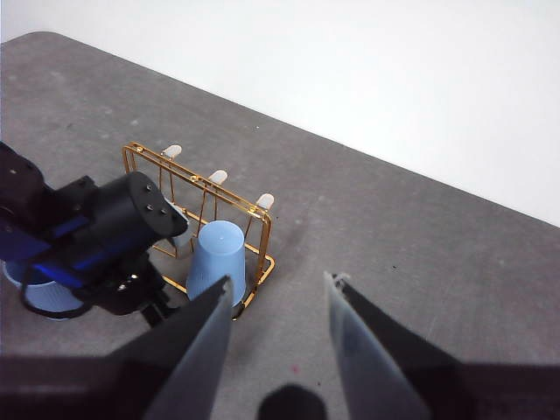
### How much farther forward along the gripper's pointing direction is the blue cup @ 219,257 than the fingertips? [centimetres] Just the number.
30

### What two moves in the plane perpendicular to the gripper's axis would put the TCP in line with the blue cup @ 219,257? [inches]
left by 3, then down by 6

